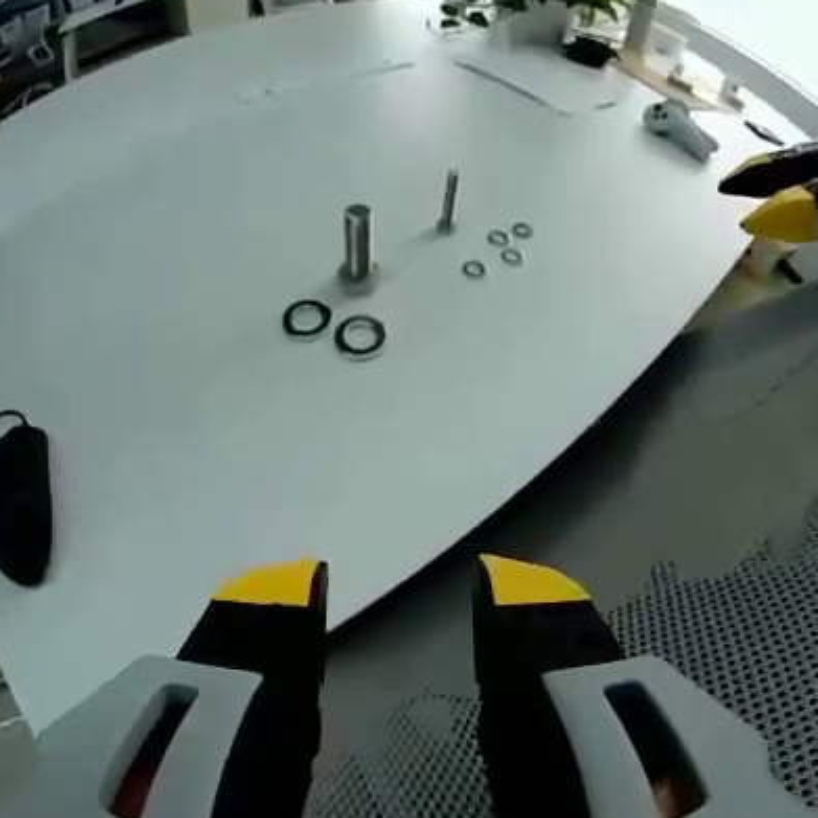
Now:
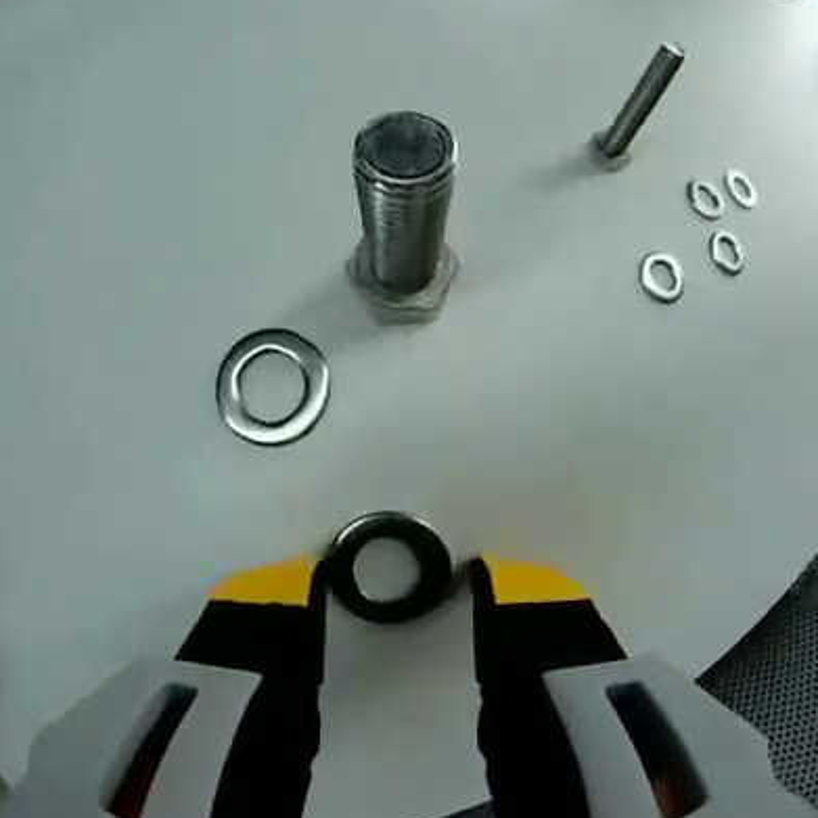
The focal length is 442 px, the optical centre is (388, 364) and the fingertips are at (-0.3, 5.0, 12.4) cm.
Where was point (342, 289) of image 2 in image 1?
[333, 286]
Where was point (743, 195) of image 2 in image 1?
[525, 232]
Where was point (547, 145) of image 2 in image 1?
[416, 227]
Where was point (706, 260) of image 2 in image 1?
[501, 260]
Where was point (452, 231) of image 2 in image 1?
[377, 263]
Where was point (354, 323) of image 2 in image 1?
[338, 296]
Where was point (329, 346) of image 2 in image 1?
[330, 304]
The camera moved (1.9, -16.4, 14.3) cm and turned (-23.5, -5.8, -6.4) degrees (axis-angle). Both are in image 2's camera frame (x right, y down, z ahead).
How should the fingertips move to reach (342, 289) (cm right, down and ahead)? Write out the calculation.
In image 1: (333, 286)
Lens distortion: small
Corrected for the turn = (333, 286) rotated by (23.5, 5.8, 6.4) degrees = (395, 69)
Parallax in y = 69 - 289 = -220 px
Pixels from centre = 69 - 364 = -295 px
Depth = (focal length * move down - pixels from centre * move ahead) / parallax = (442 * (-16.4) - (-295) * 14.3) / (-220) = (-7248.8 - (-4218.5)) / (-220) = -3030.3 / (-220) = 13.8 cm
Right of the camera = (x - centre x) * depth / focal length = (342 - 388) * 13.8 / 442 = -1.4 cm
Down from the camera = (y - centre y) * depth / focal length = (289 - 364) * 13.8 / 442 = -2.3 cm
From the fingertips = (right, down, depth) - fingertips = (-1.4, -2.3, 13.8) - (-0.3, 5.0, 12.4) = (-1.1, -7.3, 1.4) cm
Between the fingers? no
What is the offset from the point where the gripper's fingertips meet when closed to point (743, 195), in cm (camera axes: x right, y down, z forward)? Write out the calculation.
In image 1: (525, 232)
Lens distortion: too large to triangulate
Depth by eye ≈ 13.8 cm
Right of the camera ≈ 15.9 cm
Down from the camera ≈ -7.5 cm
From the fingertips = (right, down, depth) - fingertips = (15.9, -7.5, 13.8) - (-0.3, 5.0, 12.4) = (16.2, -12.5, 1.4) cm
Between the fingers? no
